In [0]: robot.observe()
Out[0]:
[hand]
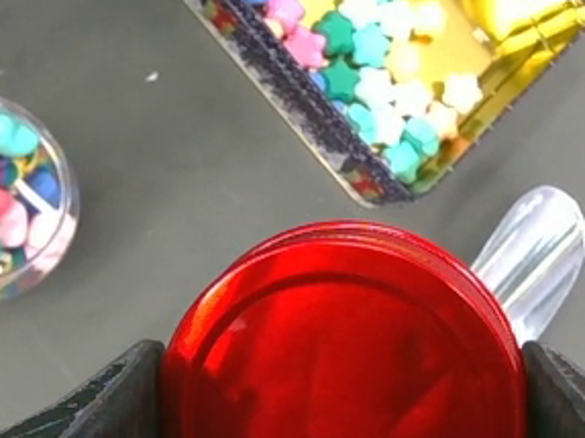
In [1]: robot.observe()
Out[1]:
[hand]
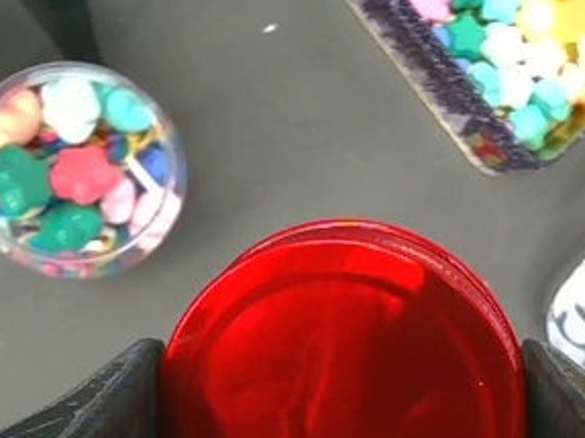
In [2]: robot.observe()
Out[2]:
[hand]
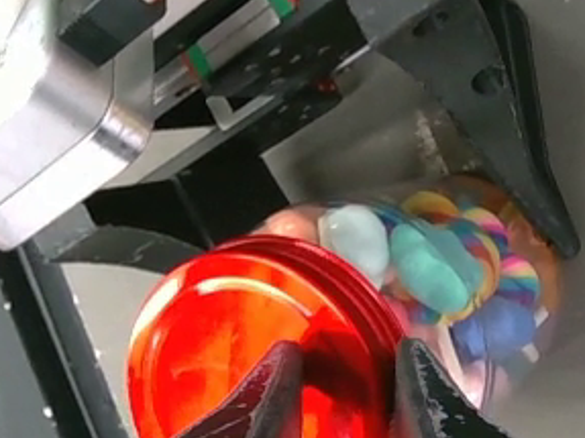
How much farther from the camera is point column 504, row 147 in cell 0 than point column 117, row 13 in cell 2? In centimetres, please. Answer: 35.8
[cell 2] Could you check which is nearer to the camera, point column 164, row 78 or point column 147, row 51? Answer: point column 147, row 51
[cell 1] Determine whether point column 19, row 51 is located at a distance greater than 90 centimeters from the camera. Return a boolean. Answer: False
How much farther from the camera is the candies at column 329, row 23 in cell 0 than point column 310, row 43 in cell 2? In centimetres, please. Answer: 24.5
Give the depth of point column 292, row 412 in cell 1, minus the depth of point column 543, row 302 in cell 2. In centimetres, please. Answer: -9.1
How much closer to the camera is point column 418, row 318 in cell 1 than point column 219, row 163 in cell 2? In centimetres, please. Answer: 12.9
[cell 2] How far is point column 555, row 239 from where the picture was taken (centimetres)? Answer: 23.1
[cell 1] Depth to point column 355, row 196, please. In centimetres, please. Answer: 40.0
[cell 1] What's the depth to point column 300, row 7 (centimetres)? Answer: 39.9
